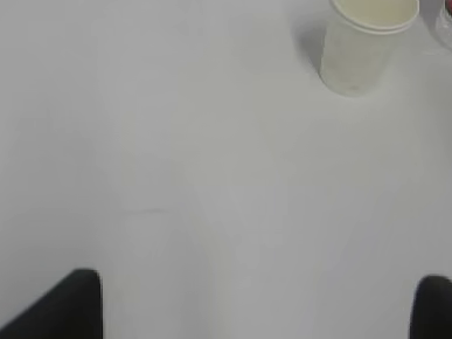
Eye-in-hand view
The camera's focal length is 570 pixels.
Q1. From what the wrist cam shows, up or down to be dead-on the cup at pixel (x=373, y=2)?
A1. Up

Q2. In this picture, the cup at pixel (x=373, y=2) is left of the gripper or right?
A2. Right

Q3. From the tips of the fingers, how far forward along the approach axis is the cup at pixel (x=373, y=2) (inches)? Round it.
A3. 15 inches

